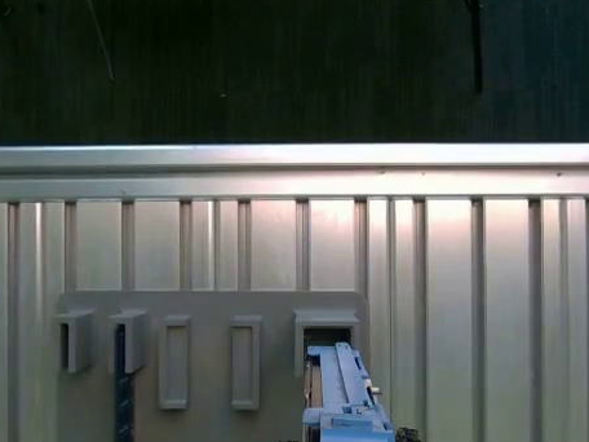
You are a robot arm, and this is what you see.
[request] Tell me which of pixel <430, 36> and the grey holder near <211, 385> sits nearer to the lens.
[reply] the grey holder near <211, 385>
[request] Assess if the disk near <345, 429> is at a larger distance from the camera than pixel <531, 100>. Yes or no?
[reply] no
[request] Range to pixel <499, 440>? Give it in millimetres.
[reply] 334 mm
